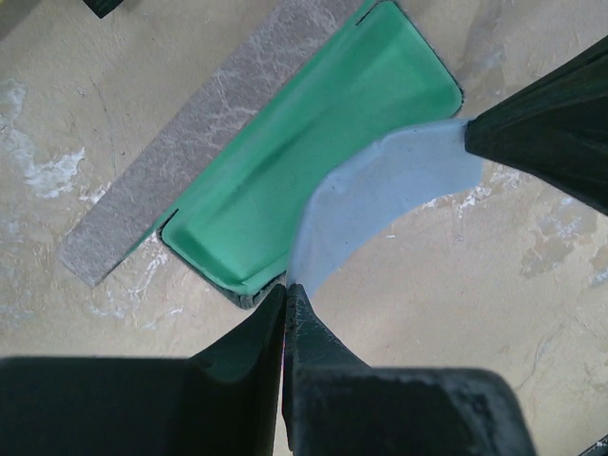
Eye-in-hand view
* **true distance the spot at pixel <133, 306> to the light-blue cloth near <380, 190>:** 15.1cm
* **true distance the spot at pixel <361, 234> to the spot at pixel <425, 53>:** 9.2cm
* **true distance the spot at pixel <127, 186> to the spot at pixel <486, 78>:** 18.8cm
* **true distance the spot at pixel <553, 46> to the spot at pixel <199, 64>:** 18.7cm
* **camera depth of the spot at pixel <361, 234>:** 18.1cm
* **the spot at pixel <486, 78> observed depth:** 19.8cm
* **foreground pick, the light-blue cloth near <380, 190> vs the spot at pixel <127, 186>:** The spot at pixel <127, 186>
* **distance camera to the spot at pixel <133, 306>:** 20.9cm
